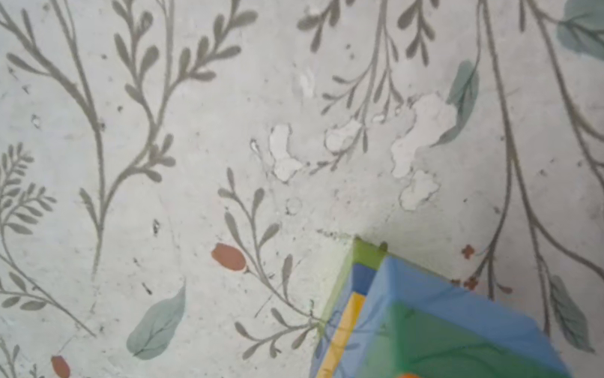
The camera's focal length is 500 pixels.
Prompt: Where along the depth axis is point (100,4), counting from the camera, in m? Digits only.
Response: 0.148

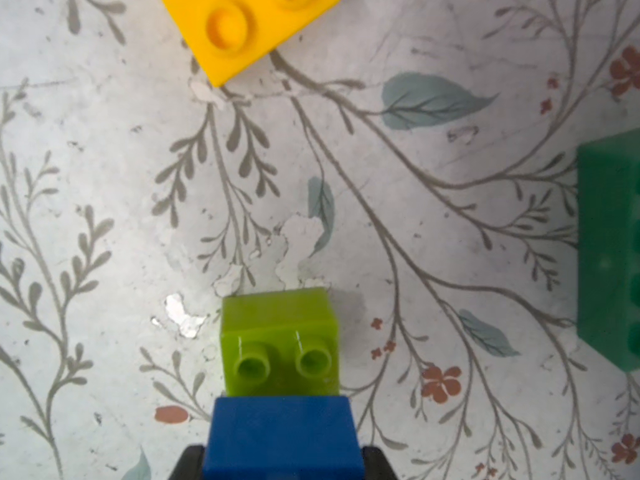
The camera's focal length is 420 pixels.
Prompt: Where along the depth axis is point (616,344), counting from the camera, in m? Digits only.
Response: 0.137

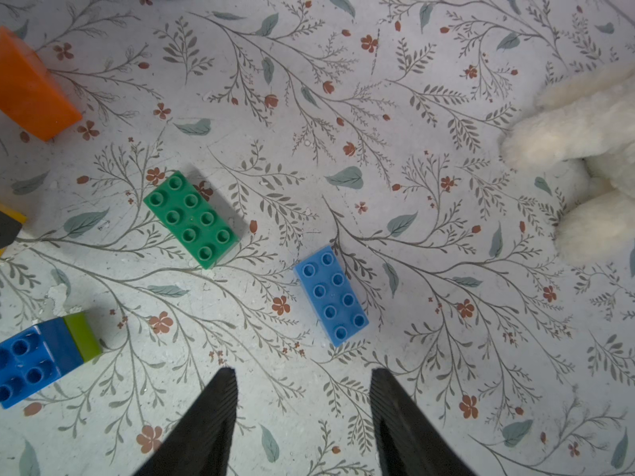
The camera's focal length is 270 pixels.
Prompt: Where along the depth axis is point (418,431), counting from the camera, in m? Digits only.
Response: 0.071

